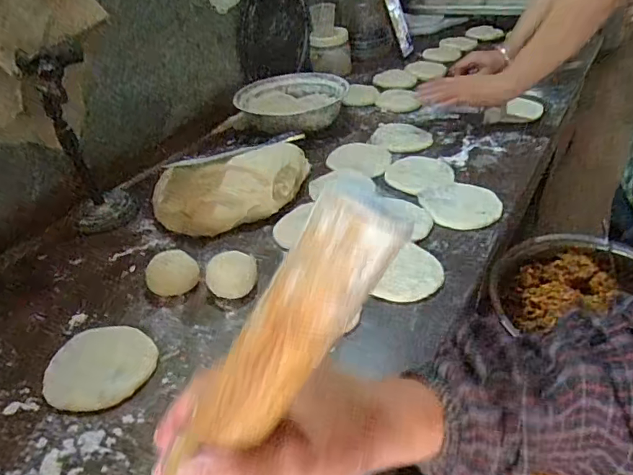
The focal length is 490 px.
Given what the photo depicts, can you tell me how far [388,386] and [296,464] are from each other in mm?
89

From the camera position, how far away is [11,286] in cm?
62.7

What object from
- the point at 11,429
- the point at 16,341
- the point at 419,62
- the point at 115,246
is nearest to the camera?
the point at 11,429

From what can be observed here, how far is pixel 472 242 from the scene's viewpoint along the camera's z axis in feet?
2.232

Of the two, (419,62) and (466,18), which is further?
(466,18)

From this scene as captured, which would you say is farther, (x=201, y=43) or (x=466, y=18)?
(x=466, y=18)

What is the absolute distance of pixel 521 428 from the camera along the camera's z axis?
28.2 cm

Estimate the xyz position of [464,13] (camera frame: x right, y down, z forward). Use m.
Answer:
(0.440, -0.668, 1.472)

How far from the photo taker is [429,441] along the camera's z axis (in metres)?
0.273

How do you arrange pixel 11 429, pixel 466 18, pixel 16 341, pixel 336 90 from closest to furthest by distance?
pixel 11 429 → pixel 16 341 → pixel 336 90 → pixel 466 18

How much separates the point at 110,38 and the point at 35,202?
0.968 feet

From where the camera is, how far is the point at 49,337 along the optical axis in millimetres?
564

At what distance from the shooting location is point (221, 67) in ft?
3.477

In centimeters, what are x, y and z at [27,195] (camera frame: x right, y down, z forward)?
(-41.2, -6.0, 69.1)

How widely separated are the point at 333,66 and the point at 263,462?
4.072 ft

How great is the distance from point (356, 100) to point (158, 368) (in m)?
0.768

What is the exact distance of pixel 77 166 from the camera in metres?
0.724

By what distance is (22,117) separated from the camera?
0.642 meters

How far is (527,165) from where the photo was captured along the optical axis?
0.883 m

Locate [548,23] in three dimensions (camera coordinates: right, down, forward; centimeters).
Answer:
(38.4, -35.5, 82.2)

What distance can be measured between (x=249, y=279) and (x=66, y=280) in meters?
0.250

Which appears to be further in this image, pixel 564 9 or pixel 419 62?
pixel 419 62

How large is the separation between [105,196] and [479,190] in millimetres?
595
